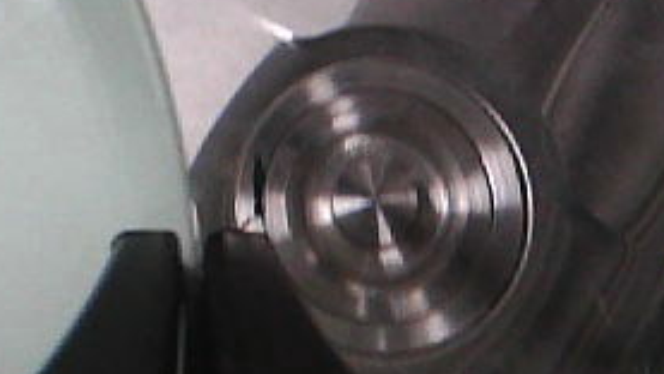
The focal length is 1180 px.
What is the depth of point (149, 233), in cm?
11.4
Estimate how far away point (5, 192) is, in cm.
15.9
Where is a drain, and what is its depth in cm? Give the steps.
Position in the image: (379, 169)
Opposite edges: (257, 74), (509, 299)
Size in pixels = √((509 - 257)² + (299 - 74)²) = 338 px
Physical size ≈ 12.0 cm
Distance = focal length · physical size / size in pixels = 1180 · 12.0 / 338 = 41.9 cm
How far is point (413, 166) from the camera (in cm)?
42.4
